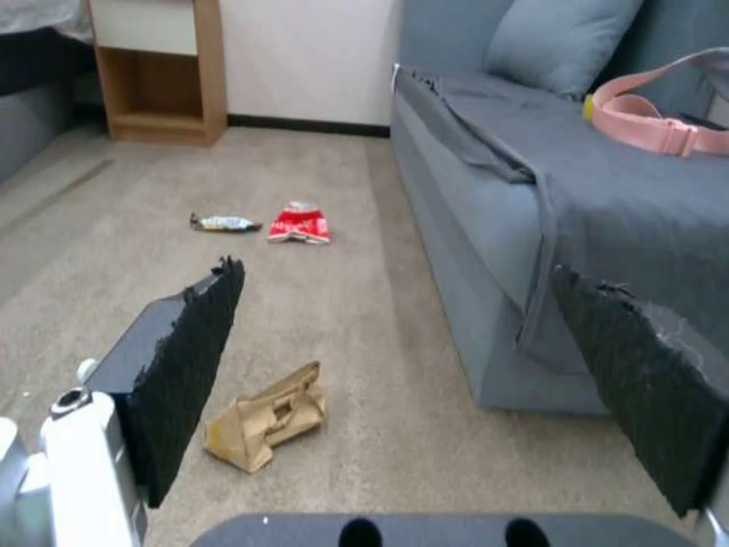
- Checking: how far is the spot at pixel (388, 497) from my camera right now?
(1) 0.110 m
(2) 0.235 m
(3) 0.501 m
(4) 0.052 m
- (3)
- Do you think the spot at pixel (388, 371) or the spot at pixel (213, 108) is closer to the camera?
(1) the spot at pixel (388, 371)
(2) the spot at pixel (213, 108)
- (1)
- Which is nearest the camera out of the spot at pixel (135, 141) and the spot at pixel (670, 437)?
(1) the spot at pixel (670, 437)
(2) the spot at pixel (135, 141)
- (1)
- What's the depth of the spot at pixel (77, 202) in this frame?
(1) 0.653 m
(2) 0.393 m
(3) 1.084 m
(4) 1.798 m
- (3)
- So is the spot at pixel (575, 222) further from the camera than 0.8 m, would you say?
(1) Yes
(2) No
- (2)
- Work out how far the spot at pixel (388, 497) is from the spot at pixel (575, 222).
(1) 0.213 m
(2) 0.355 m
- (2)
